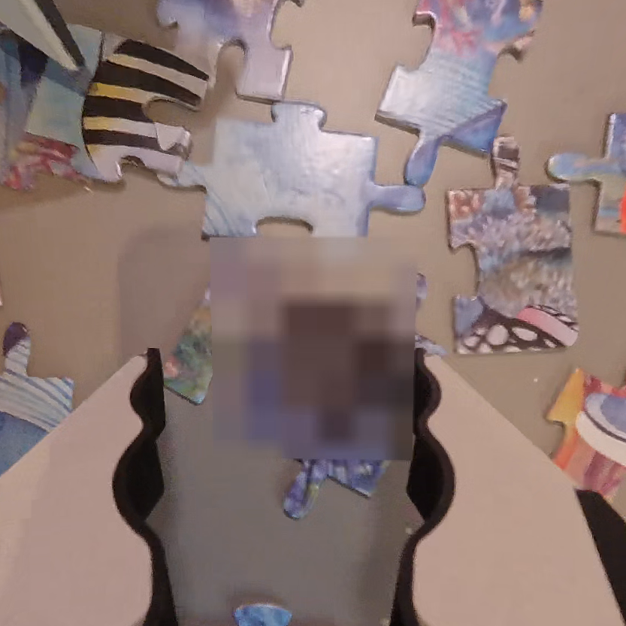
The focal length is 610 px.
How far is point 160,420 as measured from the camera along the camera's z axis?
0.120m

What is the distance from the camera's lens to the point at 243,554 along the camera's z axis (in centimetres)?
16.0

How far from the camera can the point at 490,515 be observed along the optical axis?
0.275 ft

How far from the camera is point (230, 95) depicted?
7.40 inches

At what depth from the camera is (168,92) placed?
0.616ft

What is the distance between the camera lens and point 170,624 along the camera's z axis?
71mm

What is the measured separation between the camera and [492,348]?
173 mm
